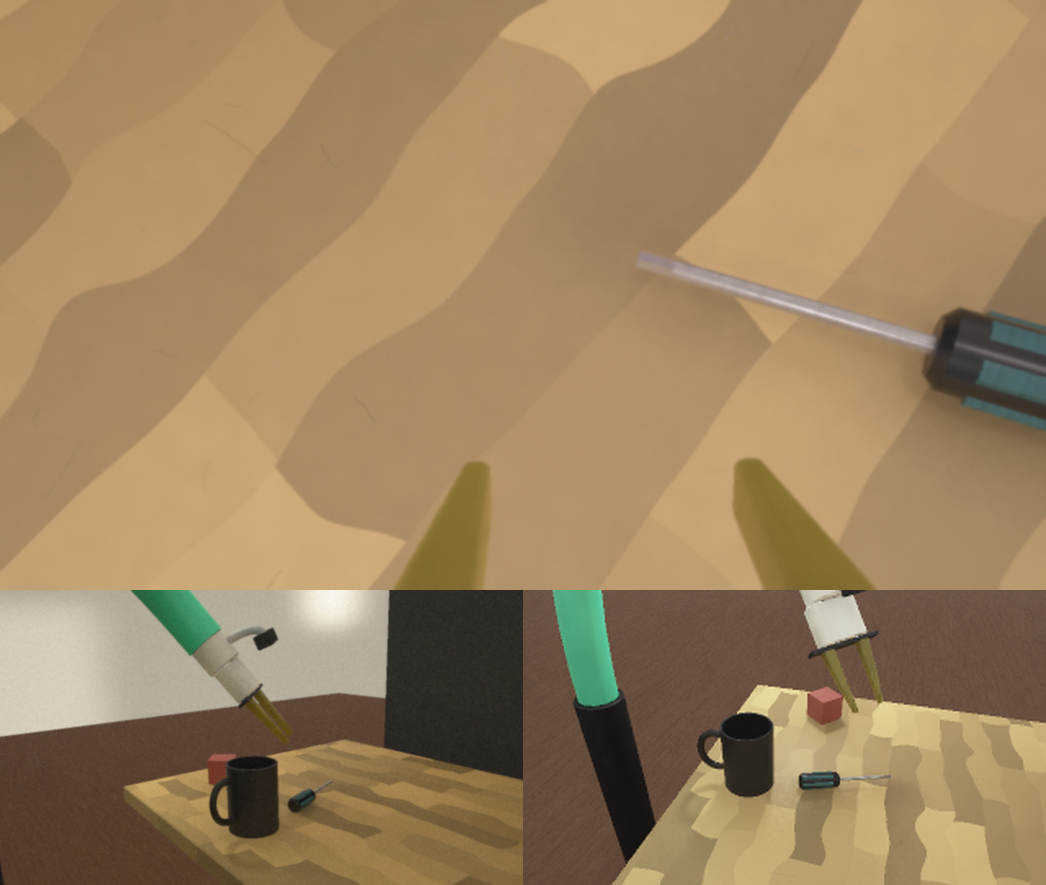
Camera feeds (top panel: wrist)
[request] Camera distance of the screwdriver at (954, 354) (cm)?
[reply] 22.0
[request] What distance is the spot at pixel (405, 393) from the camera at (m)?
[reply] 0.260
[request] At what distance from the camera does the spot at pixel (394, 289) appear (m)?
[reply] 0.272
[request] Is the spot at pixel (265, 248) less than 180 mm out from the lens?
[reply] no
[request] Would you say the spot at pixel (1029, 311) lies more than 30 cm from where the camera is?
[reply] no
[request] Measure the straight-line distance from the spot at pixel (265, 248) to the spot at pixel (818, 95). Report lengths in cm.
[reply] 16.9
